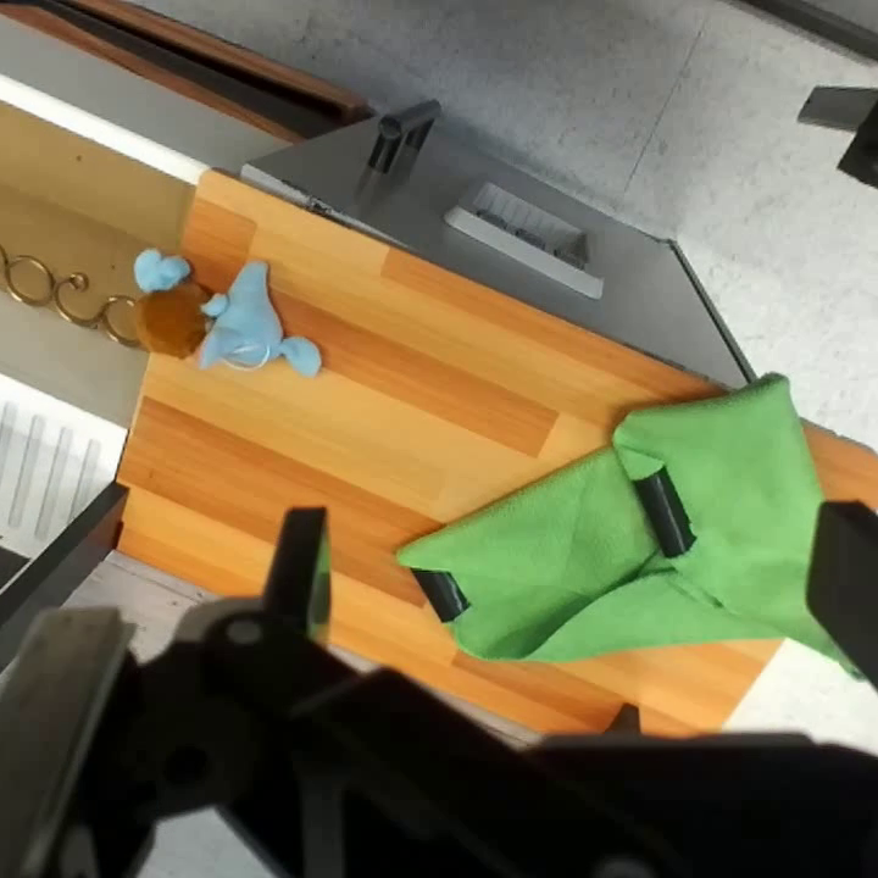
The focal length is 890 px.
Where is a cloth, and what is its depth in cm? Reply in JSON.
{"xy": [578, 593], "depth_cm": 52.4}
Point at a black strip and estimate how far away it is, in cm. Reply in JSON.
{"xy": [654, 489], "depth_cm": 48.0}
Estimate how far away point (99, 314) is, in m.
0.607
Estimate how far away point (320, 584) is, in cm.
13.3
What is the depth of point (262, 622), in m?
0.115
